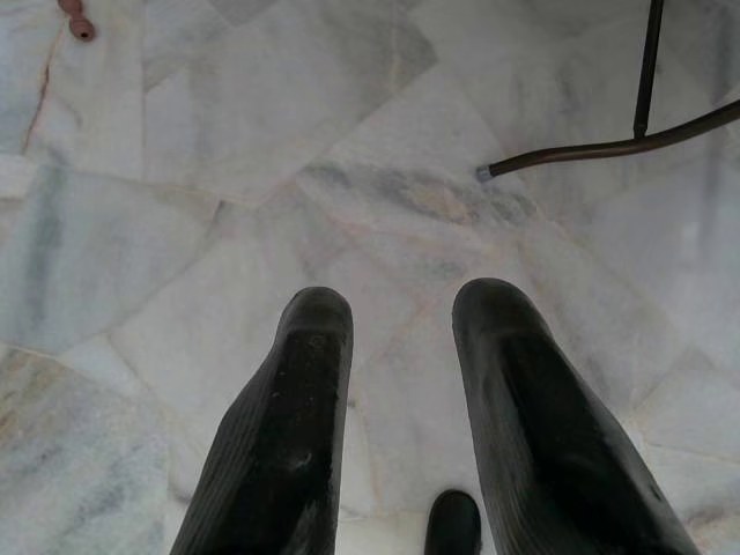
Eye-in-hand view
Which one is more in the foreground, the point at column 562, row 91 or the point at column 732, row 115?
The point at column 732, row 115

Looking at this photo, what's the depth of the point at column 355, row 534? Round it. Write numbers in words.
Sixty-four centimetres

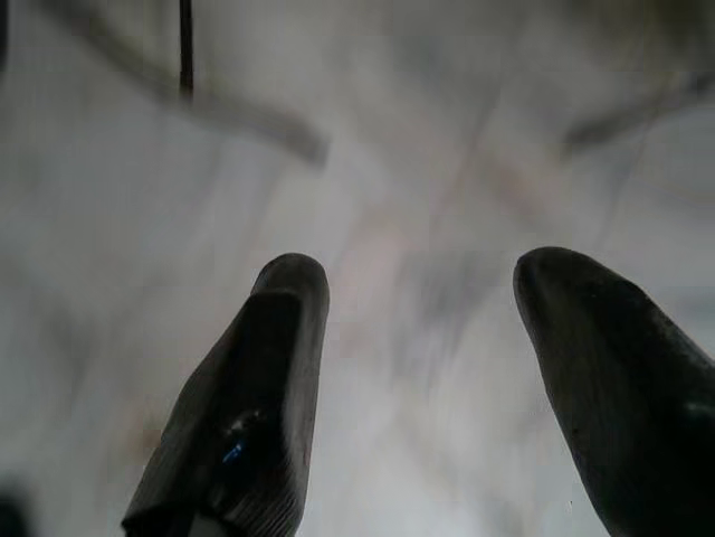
Which one is more in the foreground, the point at column 449, row 206 or the point at column 582, row 472?
The point at column 582, row 472

Looking at this photo, what's the depth of the point at column 657, row 349? Round it. Write numbers in words.
Six centimetres

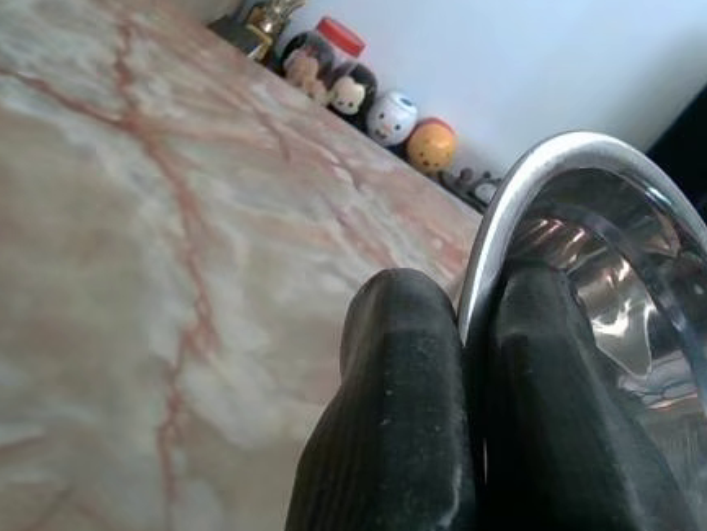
Which one is more in the foreground, the point at column 203, row 409 or the point at column 338, row 144?
The point at column 203, row 409

Looking at this photo, what's the depth of the point at column 152, row 208? Round it. Write numbers in words.
Forty-one centimetres

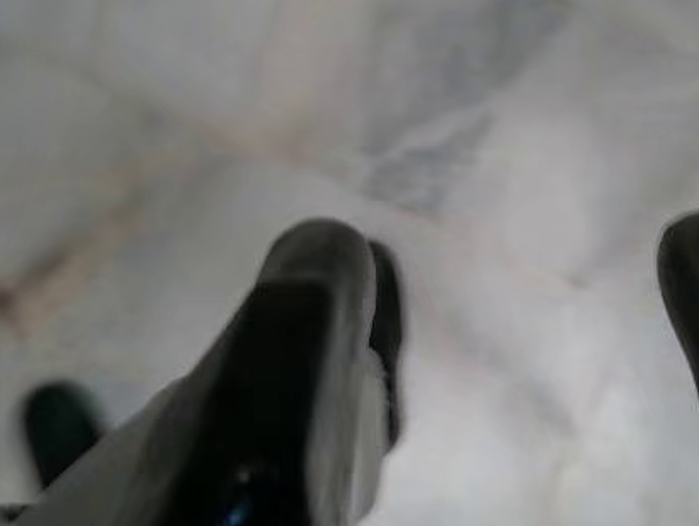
Looking at this photo, what's the depth of the point at column 4, row 358? Round it. Write numbers in words.
Sixty-eight centimetres

